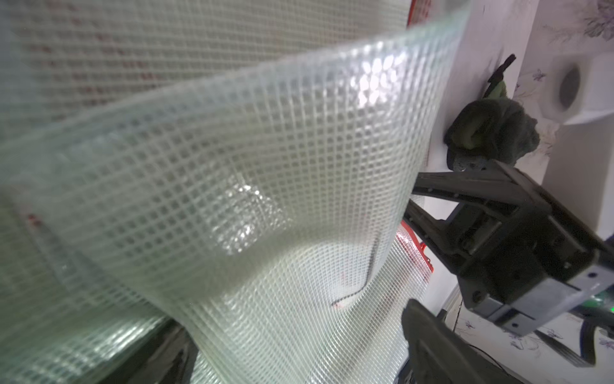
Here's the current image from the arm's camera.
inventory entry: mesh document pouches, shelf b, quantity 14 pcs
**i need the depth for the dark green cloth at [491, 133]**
22.6 cm.

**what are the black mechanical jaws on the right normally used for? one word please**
gripping

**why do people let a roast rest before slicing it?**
resting helps the meat keep its juices so it stays moist when you cut it.

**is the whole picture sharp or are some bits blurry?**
some bits are blurry, especially toward the left side and the edges.

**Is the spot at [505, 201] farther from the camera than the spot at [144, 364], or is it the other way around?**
The spot at [505, 201].

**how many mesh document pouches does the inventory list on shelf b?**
the inventory lists 14 pcs of mesh document pouches.

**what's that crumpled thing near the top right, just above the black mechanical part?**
a dark green cloth

